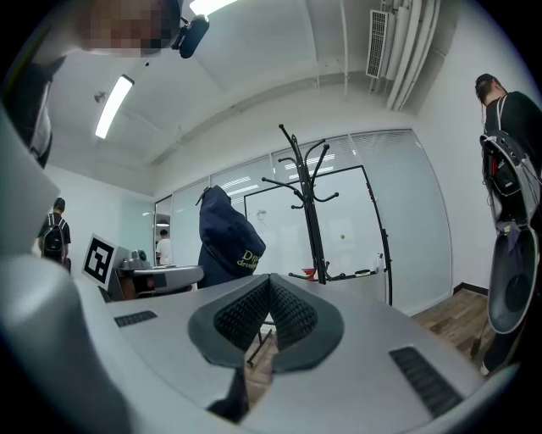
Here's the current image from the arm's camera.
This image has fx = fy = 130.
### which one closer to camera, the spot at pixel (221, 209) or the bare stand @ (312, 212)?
the spot at pixel (221, 209)

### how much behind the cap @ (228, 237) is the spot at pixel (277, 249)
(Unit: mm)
approx. 924 millimeters

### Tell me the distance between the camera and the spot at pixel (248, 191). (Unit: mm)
approx. 1690 millimeters

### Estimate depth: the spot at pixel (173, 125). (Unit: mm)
approx. 1772 millimeters

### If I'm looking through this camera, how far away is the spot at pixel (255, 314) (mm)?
approx. 83 millimeters

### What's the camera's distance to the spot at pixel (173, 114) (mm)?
approx. 1583 millimeters

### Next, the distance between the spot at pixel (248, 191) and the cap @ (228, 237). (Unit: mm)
approx. 1559 millimeters

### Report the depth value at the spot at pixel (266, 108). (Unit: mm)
approx. 1813 millimeters

